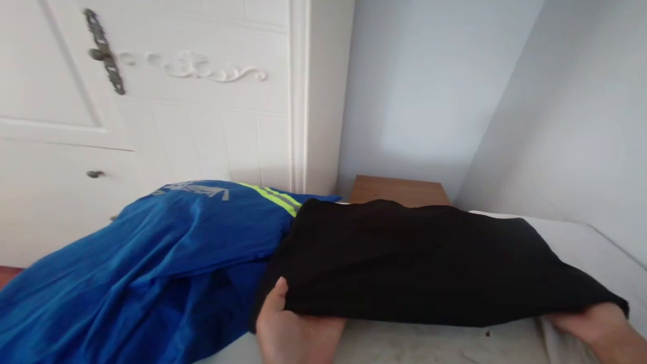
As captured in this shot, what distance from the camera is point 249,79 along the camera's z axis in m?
0.655

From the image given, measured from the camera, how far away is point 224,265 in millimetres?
397

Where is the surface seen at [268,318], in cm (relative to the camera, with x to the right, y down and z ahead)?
(-4.8, 17.7, 28.8)

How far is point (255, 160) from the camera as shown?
808 mm

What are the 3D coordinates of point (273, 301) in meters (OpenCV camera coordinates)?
(-0.048, 0.170, 0.312)

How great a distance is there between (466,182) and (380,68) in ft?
3.035

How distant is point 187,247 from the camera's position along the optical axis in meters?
0.404

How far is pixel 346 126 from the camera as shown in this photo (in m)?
1.341

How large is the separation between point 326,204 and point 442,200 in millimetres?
906

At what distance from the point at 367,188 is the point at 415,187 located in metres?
0.260

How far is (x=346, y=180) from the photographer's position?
1478 mm

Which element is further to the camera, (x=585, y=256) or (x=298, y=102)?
(x=298, y=102)

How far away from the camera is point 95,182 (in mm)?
1006

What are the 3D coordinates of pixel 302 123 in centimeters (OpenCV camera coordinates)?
(-5.1, -20.8, 69.9)

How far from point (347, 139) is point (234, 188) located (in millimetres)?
895

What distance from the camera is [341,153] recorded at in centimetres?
140.6

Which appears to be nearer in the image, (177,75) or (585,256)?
(585,256)

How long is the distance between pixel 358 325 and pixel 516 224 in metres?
0.430

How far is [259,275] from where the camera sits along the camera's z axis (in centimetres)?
41.9

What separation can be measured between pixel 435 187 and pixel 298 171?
31.52 inches
